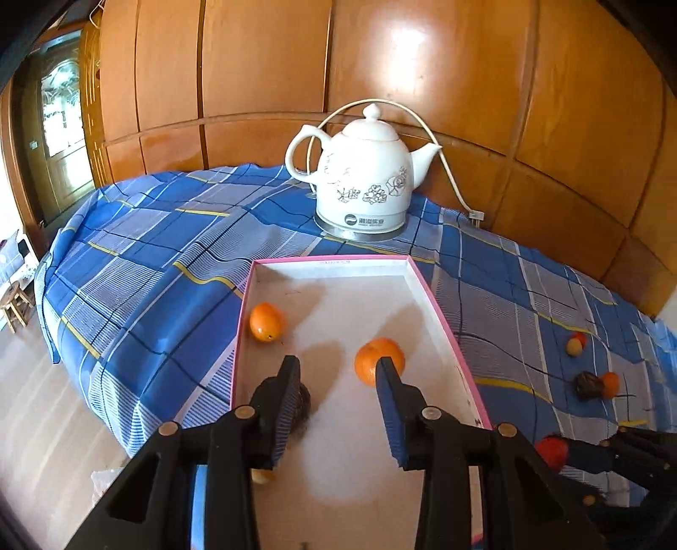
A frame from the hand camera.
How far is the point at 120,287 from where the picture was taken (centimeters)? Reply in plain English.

The camera is separated from the point at 120,287 by 27.7 cm.

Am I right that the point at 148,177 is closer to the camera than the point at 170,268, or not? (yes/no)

No

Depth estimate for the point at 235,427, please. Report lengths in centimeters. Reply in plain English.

The depth at the point at 235,427 is 6.6 cm.

